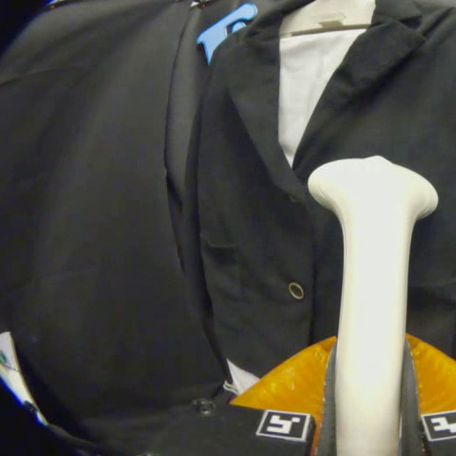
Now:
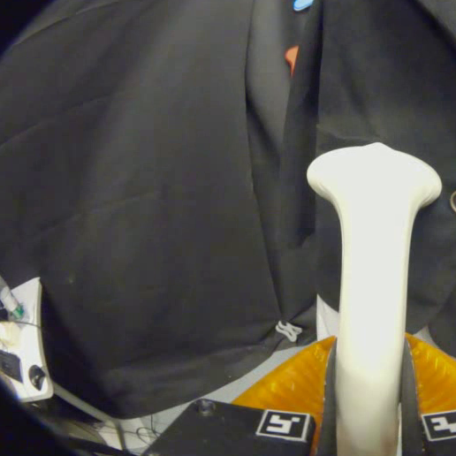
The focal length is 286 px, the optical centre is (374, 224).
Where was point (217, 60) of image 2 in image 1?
[141, 141]
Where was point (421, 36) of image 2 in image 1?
[255, 160]
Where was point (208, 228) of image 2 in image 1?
[145, 298]
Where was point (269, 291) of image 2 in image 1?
[209, 354]
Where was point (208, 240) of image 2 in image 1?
[146, 309]
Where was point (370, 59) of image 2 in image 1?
[225, 180]
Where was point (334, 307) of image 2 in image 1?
[238, 366]
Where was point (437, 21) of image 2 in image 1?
[260, 149]
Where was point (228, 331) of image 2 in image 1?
[179, 392]
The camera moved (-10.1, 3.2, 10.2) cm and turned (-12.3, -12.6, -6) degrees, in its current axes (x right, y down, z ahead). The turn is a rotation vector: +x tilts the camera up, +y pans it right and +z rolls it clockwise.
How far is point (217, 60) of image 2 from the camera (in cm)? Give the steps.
In image 1: (141, 141)
Lens distortion: too large to triangulate
Estimated depth ≈ 61.1 cm
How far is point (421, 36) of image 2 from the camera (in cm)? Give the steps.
In image 1: (255, 160)
Lens distortion: too large to triangulate
Estimated depth ≈ 19.6 cm
